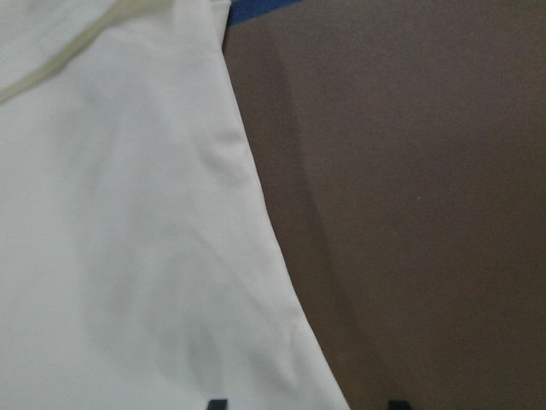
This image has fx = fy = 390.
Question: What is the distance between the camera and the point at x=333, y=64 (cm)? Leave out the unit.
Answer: 17.2

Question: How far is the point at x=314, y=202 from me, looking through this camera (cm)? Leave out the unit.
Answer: 17.3

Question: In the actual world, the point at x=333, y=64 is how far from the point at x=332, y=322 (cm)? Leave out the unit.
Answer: 11.2

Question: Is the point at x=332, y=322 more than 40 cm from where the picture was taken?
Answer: Nope.

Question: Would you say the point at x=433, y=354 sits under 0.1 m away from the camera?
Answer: Nope.

